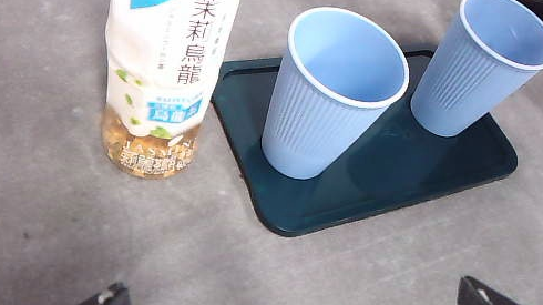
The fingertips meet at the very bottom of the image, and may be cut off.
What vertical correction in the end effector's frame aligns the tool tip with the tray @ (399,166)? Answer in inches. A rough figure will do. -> down by 3 inches
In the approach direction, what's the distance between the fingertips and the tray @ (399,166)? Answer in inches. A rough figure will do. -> 12 inches
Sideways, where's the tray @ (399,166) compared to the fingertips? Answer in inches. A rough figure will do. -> right by 3 inches
